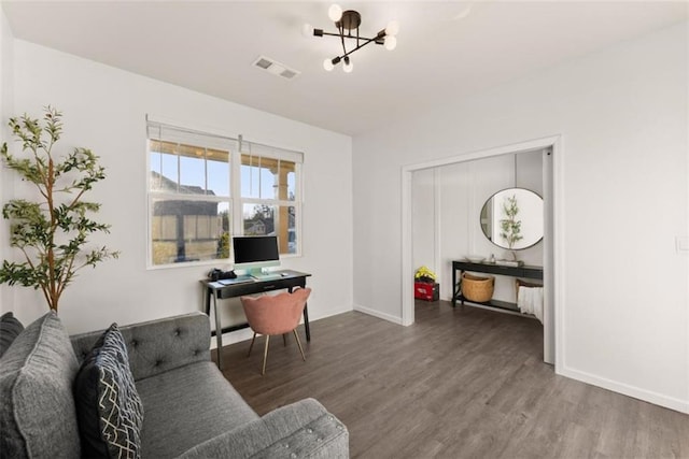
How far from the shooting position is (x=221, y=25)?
2154mm

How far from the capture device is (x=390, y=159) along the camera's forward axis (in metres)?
4.18

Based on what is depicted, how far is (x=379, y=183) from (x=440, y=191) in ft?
5.06

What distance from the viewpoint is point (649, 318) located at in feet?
7.43

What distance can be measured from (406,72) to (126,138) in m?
2.70

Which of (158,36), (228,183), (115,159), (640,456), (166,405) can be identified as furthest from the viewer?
(228,183)

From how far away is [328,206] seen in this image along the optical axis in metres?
4.41

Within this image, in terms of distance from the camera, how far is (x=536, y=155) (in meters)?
4.24

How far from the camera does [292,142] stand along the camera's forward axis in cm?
403

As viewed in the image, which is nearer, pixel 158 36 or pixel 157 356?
pixel 157 356

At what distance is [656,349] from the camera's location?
7.35 ft

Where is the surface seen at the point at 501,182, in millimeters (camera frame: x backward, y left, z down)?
(-4602, -2408, -728)

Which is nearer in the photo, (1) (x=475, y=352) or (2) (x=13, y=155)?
(2) (x=13, y=155)

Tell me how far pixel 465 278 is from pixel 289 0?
14.2ft

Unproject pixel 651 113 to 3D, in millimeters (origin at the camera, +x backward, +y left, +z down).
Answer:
(-2248, -2308, -873)

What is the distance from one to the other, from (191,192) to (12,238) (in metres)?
1.39

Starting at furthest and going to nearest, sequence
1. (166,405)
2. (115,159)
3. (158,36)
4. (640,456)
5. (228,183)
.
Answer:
(228,183), (115,159), (158,36), (640,456), (166,405)

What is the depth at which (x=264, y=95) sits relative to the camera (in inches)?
129

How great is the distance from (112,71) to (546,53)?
3.81m

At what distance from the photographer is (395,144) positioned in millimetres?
4105

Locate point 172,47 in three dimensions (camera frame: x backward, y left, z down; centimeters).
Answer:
(-242, 139, -147)

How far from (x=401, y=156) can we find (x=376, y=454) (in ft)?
10.8
